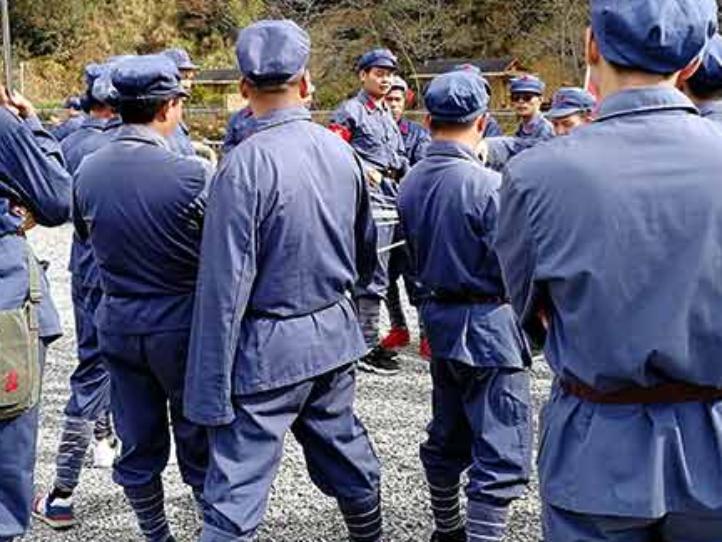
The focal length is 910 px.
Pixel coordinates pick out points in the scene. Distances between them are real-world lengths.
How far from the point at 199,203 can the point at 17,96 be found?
29.3 inches

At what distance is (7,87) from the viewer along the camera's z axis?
298 cm

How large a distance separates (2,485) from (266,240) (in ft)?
3.83

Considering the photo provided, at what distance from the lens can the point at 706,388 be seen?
2.04 metres

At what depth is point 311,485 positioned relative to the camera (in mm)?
4572

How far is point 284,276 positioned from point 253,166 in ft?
1.27

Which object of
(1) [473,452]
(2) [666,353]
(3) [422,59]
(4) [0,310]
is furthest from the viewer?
(3) [422,59]

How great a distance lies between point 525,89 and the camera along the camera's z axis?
7229 millimetres

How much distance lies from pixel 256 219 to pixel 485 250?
0.96 meters

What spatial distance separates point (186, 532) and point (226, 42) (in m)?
46.8

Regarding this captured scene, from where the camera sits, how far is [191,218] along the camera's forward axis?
130 inches

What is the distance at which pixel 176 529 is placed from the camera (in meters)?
4.12

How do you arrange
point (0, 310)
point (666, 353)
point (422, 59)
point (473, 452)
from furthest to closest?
point (422, 59) > point (473, 452) > point (0, 310) > point (666, 353)

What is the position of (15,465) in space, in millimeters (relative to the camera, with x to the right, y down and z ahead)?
(-1122, 631, 2948)

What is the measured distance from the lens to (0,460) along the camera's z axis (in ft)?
9.59

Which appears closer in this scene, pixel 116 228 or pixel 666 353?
pixel 666 353

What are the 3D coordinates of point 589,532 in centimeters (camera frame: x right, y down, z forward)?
(50, 57, 212)

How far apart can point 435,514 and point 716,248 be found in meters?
2.23

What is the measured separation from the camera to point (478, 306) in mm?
3489

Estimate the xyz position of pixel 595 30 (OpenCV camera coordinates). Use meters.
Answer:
(0.54, -0.55, 2.10)

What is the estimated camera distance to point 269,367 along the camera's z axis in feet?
10.0

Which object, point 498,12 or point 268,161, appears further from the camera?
point 498,12
